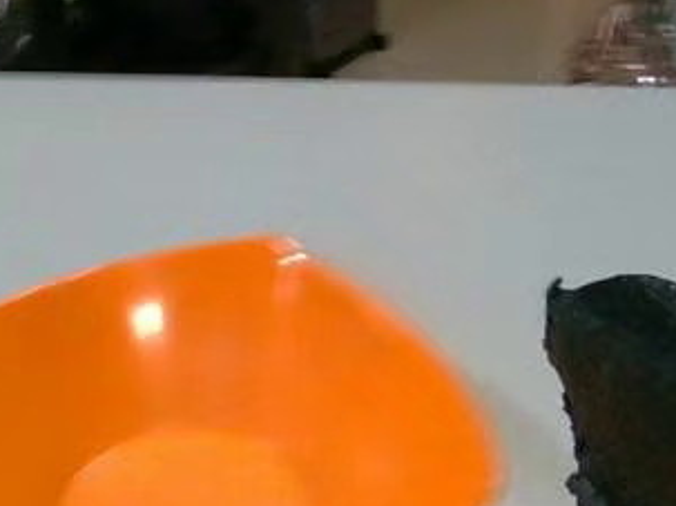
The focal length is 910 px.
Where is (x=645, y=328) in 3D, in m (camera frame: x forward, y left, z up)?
(0.087, -0.028, -0.007)

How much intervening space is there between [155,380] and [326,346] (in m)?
0.069

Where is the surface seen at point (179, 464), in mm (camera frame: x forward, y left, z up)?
(330, 58, -78)

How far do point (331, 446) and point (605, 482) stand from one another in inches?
9.28

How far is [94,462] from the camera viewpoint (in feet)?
1.085

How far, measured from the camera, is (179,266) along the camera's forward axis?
0.346 m

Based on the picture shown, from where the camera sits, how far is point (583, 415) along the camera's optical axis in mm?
96

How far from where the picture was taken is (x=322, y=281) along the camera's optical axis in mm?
339

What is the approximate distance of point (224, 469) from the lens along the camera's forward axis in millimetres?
329

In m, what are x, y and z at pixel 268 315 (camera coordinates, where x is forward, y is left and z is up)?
(0.346, 0.027, -0.024)

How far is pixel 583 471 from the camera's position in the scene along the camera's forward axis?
0.097m

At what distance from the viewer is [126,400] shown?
342 millimetres

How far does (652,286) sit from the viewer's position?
3.51 inches

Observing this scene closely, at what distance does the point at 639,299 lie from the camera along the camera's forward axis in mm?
90
